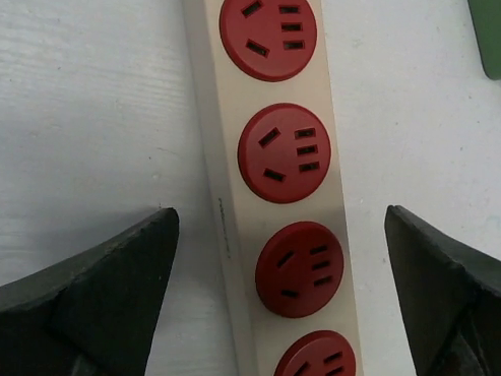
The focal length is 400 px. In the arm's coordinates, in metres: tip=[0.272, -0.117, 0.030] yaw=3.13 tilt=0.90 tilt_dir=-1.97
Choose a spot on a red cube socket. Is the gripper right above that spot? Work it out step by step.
Red cube socket: at (301, 263)
Where the gripper would land: (282, 212)
Error right in the image ≈ 0.005 m
Error up in the image ≈ -0.019 m
Image right, in the arm's axes = (cos(yaw), sin(yaw)) = (cos(3.13), sin(3.13)) = (-1.000, 0.012)
Image up, in the arm's axes = (-sin(yaw), cos(yaw)) = (-0.012, -1.000)
Move = error right · image right + error up · image up = 0.005 · (-1.000, 0.012) + (-0.019) · (-0.012, -1.000) = (-0.005, 0.019) m
New position = tip + move = (0.272, -0.117) + (-0.005, 0.019) = (0.267, -0.098) m
Length of the move = √((-0.005)² + 0.019²) = 0.01965 m
Lined up (within 0.02 m)? 0.01965 < 0.02, so yes
